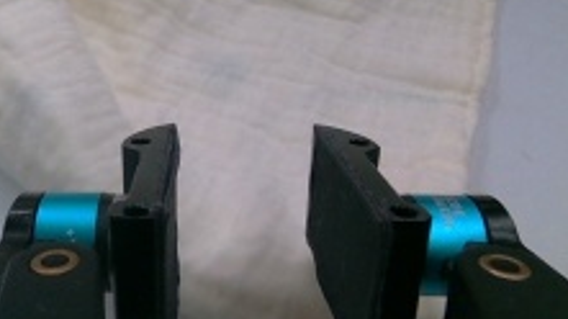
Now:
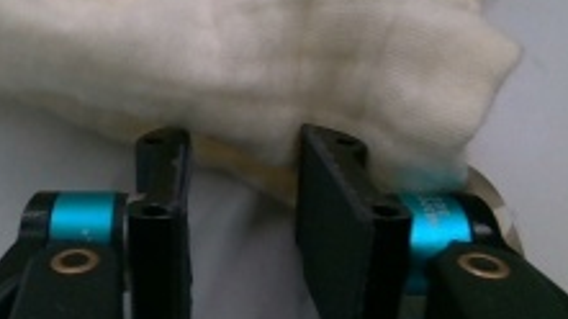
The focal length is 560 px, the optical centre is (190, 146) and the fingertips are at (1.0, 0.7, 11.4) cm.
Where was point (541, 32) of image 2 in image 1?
[530, 130]
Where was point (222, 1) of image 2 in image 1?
[262, 103]
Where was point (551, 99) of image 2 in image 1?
[538, 186]
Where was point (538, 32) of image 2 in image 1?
[527, 130]
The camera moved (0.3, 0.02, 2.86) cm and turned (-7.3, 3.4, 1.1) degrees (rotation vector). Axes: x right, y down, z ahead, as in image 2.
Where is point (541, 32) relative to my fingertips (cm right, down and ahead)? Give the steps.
In image 1: (530, 130)
Lens distortion: small
Without the rotation = (530, 130) rotated by (7.3, -3.4, -1.1) degrees = (489, 54)
Disparity in x = 489 − 541 = -52 px
Pixels from centre = 489 − 190 = 299 px
Depth = (focal length × move right − pixels from centre × move ahead) / disparity = (560 × 0.3 − 299 × 2.86) / (-52) = (168 − 855.14) / (-52) = -687.14 / (-52) = 13.2 cm
Right of the camera = (x − centre x) × depth / focal length = (541 − 190) × 13.2 / 560 = 8.3 cm
Down from the camera = (y − centre y) × depth / focal length = (32 − 146) × 13.2 / 560 = -2.7 cm
From the fingertips = (right, down, depth) − fingertips = (8.3, -2.7, 13.2) − (1.0, 0.7, 11.4) = (7.3, -3.4, 1.8) cm
Would closing now pinch that exact spot? no
